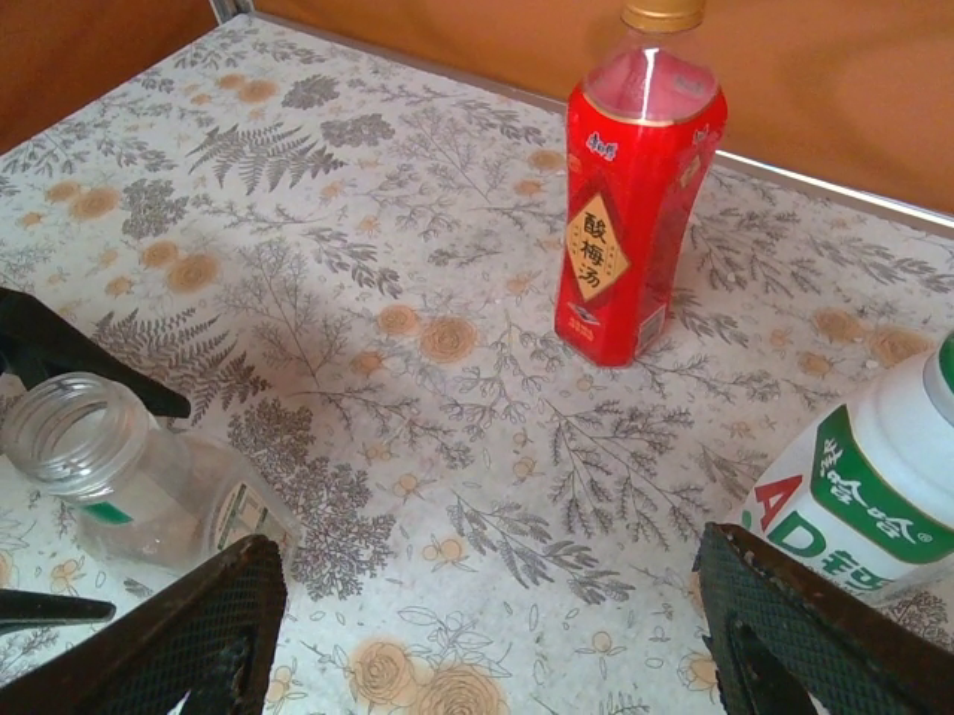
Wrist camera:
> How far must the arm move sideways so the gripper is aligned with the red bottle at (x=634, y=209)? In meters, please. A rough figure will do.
Right: 0.07 meters
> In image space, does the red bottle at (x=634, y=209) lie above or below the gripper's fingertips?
Above
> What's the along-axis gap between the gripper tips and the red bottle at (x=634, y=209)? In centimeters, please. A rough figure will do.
About 20 centimeters
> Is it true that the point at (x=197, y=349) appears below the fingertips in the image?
No
